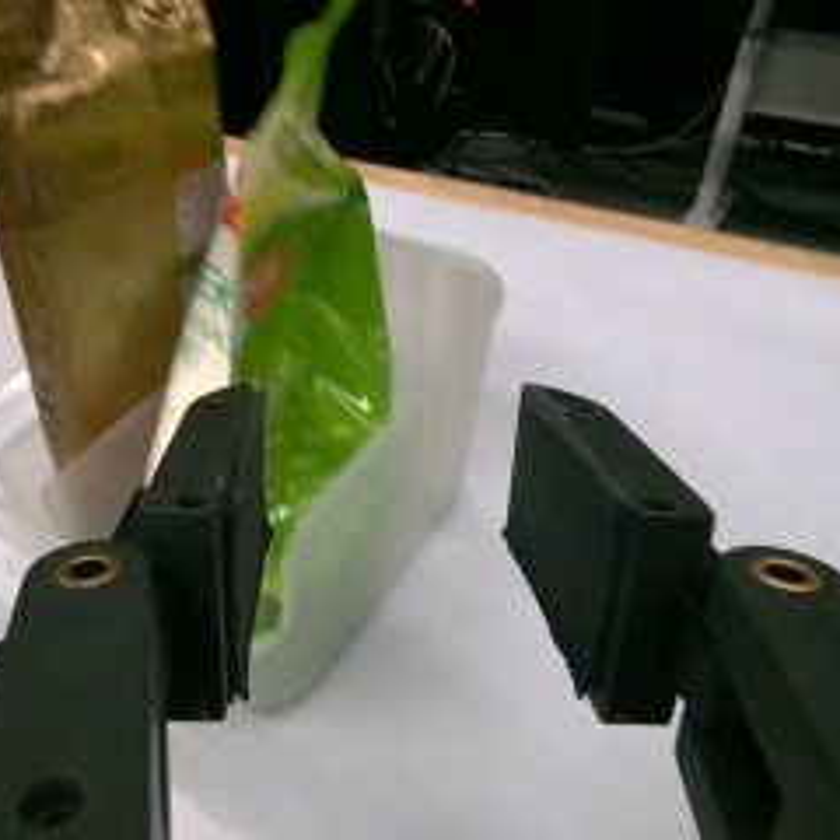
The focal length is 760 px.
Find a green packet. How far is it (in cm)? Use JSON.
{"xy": [285, 316], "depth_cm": 21.4}
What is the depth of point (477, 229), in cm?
43.7
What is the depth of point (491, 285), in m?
0.239
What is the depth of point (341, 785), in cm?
22.2
